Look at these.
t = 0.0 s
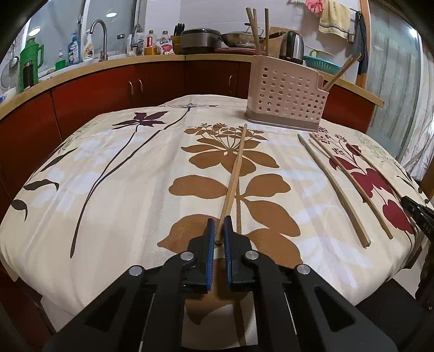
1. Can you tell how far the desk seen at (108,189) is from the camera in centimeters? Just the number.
15.2
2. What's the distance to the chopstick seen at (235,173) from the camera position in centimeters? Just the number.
18.3
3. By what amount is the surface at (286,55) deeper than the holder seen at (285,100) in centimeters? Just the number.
37.2
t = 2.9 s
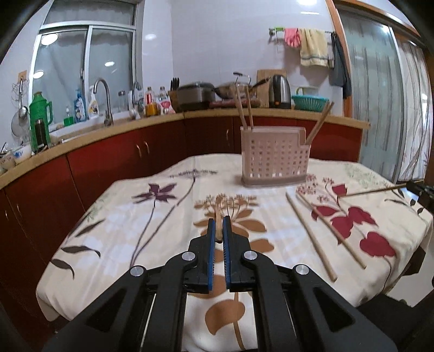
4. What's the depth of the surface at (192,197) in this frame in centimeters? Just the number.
39.4
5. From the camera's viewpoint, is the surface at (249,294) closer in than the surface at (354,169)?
Yes.
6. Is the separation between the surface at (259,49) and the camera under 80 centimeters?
No.
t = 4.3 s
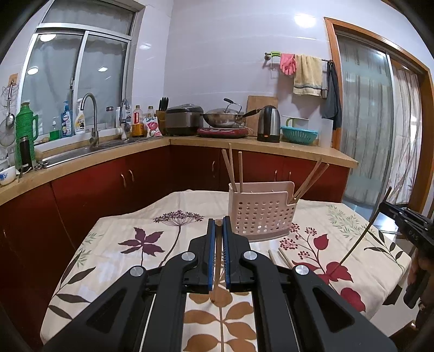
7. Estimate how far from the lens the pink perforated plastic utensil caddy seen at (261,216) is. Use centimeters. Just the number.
39.5
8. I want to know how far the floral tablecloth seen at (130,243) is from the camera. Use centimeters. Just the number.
37.9
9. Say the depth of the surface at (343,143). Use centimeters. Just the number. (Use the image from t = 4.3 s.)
125.5
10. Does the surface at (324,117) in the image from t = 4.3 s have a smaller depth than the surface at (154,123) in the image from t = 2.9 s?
No.
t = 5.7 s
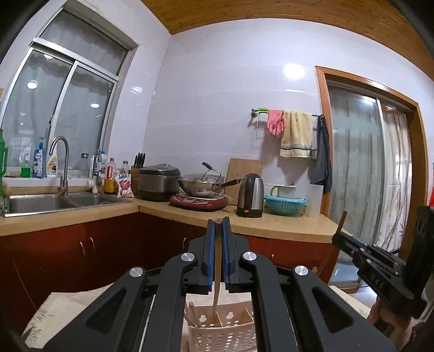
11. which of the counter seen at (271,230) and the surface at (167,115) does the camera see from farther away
surface at (167,115)
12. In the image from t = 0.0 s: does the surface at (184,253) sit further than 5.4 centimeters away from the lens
Yes.
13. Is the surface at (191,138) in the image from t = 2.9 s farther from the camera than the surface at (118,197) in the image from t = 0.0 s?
Yes.
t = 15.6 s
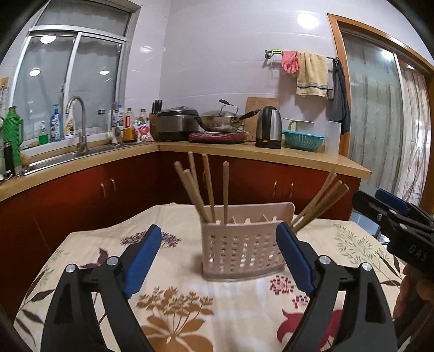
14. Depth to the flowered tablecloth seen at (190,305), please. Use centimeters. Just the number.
23.2
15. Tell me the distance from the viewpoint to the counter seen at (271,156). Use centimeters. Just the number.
68.1
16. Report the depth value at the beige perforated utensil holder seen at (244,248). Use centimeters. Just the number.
27.3
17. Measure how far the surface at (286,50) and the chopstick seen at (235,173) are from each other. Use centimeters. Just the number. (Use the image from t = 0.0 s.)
92.1
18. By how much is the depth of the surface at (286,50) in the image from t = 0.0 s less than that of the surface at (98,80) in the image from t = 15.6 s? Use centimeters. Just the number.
35.6
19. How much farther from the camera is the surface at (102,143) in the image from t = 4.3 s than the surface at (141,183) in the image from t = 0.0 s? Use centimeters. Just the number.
79.6
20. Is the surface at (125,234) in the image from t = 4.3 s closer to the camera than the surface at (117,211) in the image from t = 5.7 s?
Yes.
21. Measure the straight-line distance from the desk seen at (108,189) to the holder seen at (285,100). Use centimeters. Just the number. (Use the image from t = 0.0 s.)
34.1
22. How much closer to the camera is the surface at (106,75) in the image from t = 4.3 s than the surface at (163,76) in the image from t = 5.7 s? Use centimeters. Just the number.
50.3
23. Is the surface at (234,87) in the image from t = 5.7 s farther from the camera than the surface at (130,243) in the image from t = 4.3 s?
Yes.
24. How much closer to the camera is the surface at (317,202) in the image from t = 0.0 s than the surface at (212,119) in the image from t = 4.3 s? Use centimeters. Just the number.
92.1
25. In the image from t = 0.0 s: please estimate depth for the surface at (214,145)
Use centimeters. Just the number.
23.6
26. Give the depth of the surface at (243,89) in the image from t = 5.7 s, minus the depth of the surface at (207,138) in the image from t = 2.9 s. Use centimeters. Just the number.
23.0
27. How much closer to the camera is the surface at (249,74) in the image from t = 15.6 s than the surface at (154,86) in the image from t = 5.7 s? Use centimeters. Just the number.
48.0
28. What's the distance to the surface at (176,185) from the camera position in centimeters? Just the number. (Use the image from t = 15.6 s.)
97.3
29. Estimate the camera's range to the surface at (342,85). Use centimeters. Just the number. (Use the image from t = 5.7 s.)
106.3
